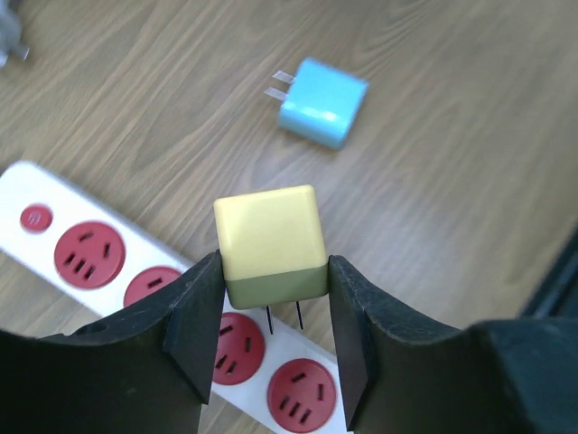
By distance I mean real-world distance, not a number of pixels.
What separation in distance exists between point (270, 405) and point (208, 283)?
100 mm

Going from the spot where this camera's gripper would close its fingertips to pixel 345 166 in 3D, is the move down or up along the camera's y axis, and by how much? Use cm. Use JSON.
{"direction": "up", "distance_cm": 5.3}

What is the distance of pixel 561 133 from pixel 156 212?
0.28 metres

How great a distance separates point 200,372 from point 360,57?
22.7 cm

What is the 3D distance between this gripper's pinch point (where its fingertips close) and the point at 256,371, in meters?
0.07

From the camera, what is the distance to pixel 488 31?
256mm

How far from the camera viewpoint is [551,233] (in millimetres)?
235

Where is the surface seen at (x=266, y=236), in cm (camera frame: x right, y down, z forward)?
(-0.9, 0.5, 13.5)

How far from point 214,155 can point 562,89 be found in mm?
251

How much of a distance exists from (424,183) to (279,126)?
0.10 metres

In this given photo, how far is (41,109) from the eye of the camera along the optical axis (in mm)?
227

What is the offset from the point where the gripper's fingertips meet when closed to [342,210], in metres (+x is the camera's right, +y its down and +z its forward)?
(0.039, -0.024, 0.079)

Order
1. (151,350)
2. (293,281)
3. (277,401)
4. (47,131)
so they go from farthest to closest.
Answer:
1. (47,131)
2. (277,401)
3. (293,281)
4. (151,350)

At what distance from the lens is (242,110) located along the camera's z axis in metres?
0.23

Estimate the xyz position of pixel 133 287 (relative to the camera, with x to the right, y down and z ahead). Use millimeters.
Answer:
(-83, 34, 185)

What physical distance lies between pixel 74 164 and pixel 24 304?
9.0 cm

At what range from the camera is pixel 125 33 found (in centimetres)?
23.9

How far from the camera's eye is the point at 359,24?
250 millimetres

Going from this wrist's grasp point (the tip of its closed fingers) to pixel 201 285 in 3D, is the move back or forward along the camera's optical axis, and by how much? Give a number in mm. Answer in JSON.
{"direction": "back", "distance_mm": 41}

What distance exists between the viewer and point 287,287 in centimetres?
13.6

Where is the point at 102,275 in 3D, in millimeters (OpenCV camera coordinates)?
(-99, 28, 184)

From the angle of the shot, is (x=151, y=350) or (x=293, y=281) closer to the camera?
(x=151, y=350)

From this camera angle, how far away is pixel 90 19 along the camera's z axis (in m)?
0.24

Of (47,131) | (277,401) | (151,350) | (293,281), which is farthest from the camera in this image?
(47,131)

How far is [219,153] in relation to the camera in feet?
0.75

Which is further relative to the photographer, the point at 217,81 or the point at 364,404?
the point at 217,81
